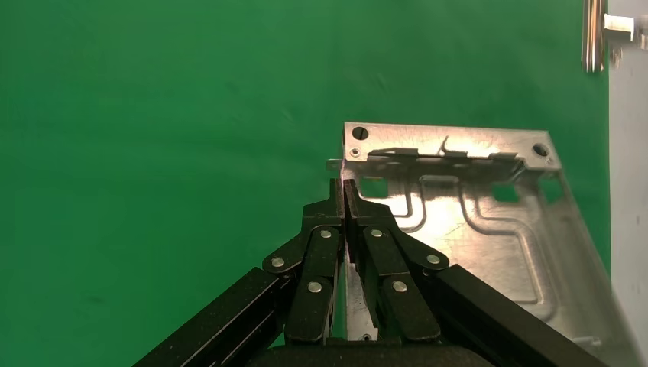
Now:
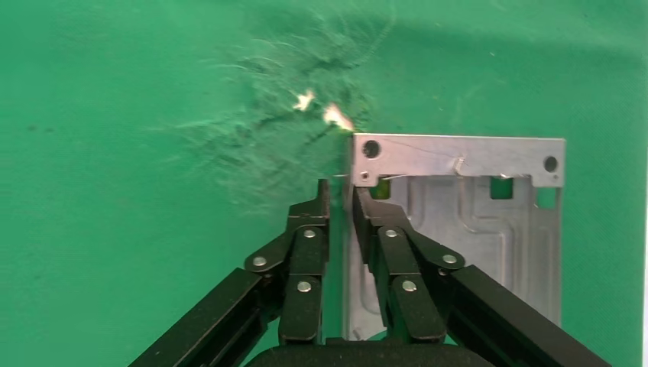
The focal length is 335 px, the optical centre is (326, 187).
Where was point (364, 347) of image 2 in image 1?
on the gripper
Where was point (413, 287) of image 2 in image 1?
on the gripper
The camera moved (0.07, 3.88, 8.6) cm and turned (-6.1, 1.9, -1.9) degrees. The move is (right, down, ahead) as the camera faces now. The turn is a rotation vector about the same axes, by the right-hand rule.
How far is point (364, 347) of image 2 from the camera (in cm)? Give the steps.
Match in image 1: it moves with the camera, so can't triangulate
Estimated depth ~ 6.4 cm
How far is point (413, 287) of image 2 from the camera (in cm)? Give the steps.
Match in image 1: it moves with the camera, so can't triangulate
Estimated depth ~ 8.7 cm
